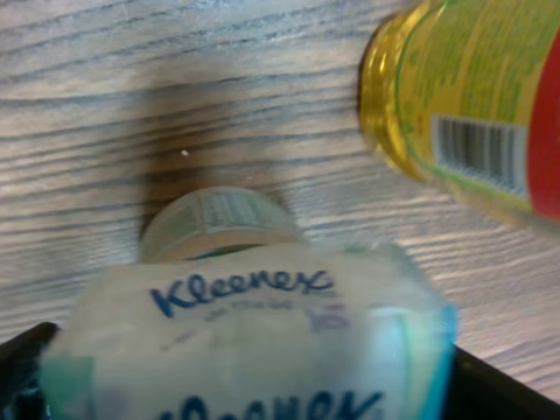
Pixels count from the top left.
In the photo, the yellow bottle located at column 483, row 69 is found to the right of the gripper.
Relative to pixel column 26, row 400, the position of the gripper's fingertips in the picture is higher.
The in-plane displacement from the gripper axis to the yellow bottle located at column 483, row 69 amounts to 57 mm to the right and 64 mm up.
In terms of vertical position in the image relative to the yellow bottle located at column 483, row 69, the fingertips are further down.
